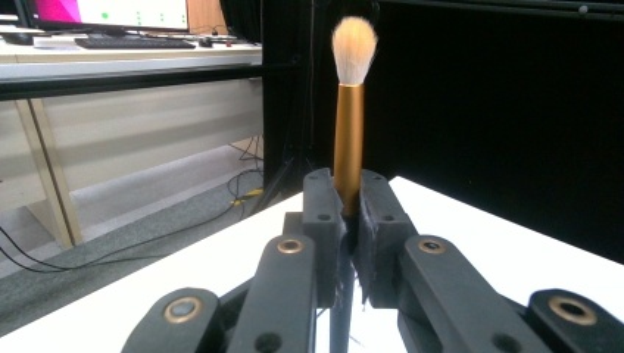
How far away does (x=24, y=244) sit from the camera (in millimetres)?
1294

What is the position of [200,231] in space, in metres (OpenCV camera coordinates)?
(-0.534, 0.264, 1.525)

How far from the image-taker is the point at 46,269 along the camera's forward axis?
3.954 ft

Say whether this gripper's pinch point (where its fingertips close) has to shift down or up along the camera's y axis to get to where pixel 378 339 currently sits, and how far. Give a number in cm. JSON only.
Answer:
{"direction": "down", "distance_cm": 14.7}

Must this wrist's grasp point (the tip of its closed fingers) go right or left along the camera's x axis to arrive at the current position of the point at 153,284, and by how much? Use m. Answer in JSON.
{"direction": "left", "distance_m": 0.188}

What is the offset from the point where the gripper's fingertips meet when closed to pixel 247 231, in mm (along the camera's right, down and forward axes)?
(-103, 72, 347)

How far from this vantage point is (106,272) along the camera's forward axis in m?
1.235

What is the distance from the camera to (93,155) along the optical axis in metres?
1.228

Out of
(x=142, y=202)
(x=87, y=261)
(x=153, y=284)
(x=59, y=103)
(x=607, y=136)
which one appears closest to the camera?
(x=153, y=284)

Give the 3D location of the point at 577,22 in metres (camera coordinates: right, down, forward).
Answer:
(0.732, -0.425, 0.876)

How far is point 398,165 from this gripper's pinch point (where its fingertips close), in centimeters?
133.1

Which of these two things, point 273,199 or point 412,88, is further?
point 273,199

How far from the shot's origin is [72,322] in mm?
309

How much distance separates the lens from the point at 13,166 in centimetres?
104.2

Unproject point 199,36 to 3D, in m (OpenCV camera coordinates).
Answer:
(-0.634, -0.788, 1.780)

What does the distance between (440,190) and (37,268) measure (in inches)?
63.00

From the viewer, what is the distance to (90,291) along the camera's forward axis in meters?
1.146

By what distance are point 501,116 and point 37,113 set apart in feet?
5.027

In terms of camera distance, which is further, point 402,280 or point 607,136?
point 607,136

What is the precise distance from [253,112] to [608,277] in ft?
5.452

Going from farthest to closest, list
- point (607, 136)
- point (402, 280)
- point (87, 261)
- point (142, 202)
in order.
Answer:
point (142, 202) > point (87, 261) > point (607, 136) > point (402, 280)

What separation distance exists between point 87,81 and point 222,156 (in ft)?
4.250

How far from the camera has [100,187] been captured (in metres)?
1.551

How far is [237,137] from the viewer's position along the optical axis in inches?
71.21

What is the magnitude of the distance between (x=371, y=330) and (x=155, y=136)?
1368 mm

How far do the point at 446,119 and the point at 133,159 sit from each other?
1.289 m

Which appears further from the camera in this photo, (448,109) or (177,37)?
(177,37)
